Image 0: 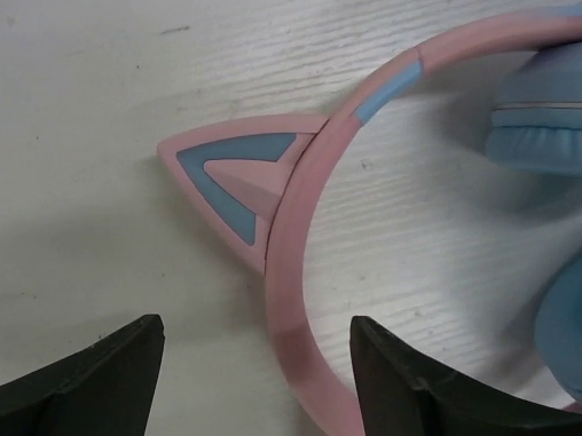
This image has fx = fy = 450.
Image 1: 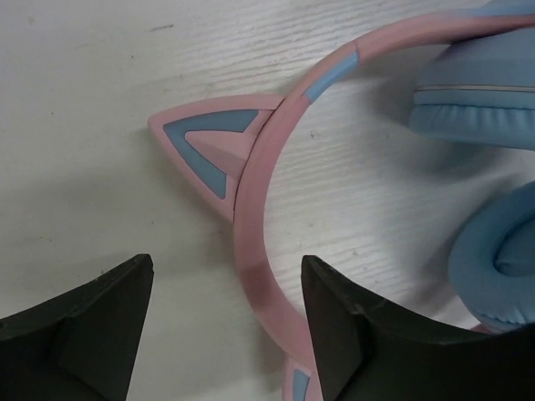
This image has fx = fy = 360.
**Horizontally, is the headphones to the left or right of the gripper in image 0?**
right

